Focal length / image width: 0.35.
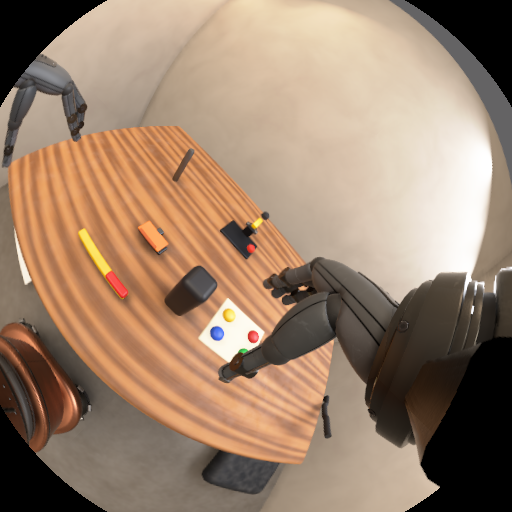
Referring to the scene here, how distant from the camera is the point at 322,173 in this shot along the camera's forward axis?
0.981 meters

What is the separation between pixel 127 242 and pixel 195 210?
0.797 ft

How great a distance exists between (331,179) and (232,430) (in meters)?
1.246

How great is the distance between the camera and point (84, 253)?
9.70 inches

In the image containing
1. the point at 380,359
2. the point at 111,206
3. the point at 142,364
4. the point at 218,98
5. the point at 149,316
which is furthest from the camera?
the point at 218,98

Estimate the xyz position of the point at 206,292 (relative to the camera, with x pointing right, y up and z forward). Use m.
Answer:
(-0.077, -0.057, 0.267)

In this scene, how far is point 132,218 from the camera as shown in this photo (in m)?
0.361

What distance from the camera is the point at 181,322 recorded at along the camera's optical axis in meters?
0.341

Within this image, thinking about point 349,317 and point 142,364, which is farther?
point 142,364

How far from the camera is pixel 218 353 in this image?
14.06 inches

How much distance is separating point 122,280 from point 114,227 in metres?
0.131

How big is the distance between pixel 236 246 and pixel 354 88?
1.146 metres

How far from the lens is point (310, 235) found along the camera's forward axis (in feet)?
4.056

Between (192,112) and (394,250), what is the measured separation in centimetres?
184.9

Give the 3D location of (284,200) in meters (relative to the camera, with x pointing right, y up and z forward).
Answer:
(0.196, 0.382, 1.177)

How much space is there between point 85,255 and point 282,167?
112.4cm

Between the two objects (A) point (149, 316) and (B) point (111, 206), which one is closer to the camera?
(A) point (149, 316)

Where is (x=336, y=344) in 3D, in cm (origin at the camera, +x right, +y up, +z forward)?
(90.3, -99.3, 169.4)

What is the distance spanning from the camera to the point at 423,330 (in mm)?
27

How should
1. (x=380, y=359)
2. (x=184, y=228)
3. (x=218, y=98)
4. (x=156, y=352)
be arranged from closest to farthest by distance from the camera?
(x=380, y=359) < (x=156, y=352) < (x=184, y=228) < (x=218, y=98)

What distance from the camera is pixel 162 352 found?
282 mm

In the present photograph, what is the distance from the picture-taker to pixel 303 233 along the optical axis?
4.101ft

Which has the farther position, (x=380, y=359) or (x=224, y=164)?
(x=224, y=164)
